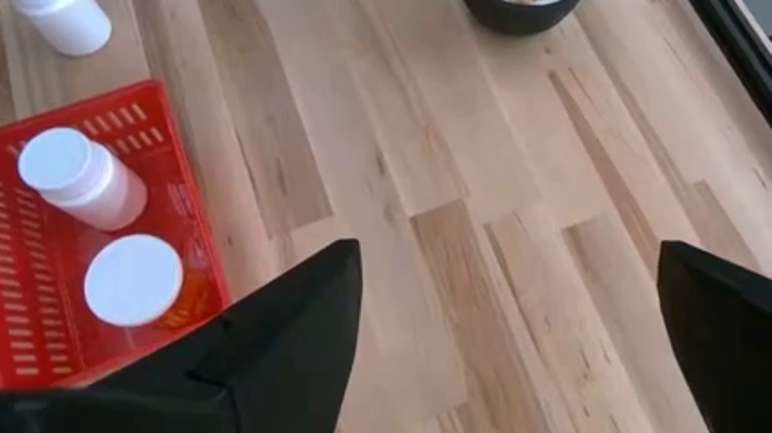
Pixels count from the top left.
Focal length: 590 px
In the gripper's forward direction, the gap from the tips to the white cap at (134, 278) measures 6.1 inches.
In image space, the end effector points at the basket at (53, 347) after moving down.
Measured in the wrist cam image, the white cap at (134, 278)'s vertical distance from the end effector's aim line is 4.0 inches down.
